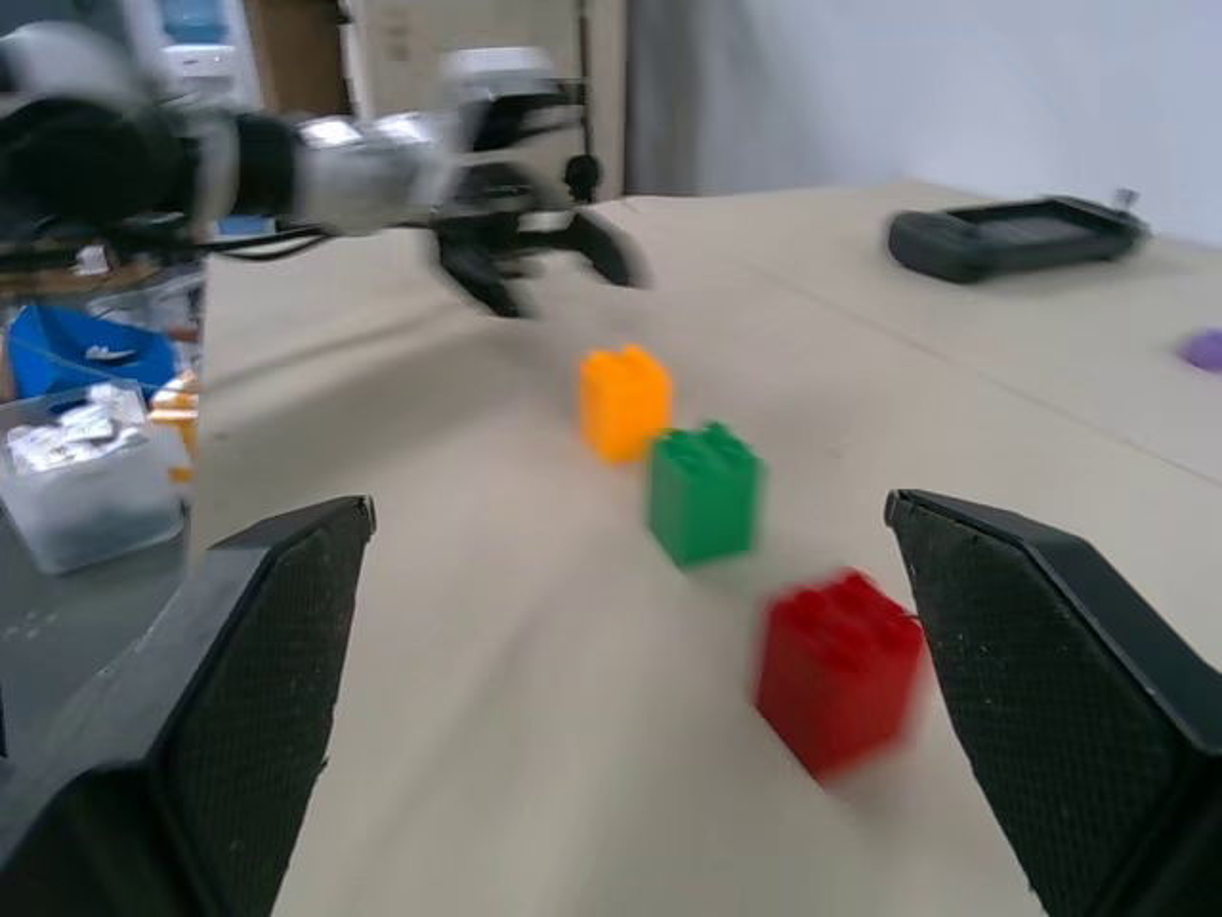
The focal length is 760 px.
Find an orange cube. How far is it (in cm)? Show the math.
Position in the image: (625, 386)
Edges: (626, 346), (626, 461)
Span in pixels = 461 - 346 = 115 px
True span ≈ 5.1 cm
Distance = focal length × true span / span in pixels = 760 × 5.1 / 115 = 33.7 cm
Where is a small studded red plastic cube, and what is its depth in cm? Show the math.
Position in the image: (842, 648)
Edges: (796, 591), (884, 745)
Span in pixels = √((884 - 796)² + (745 - 591)²) = 177 px
True span ≈ 4.4 cm
Distance = focal length × true span / span in pixels = 760 × 4.4 / 177 = 18.9 cm
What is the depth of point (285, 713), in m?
0.073
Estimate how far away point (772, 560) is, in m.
0.268
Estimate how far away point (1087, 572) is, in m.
0.071
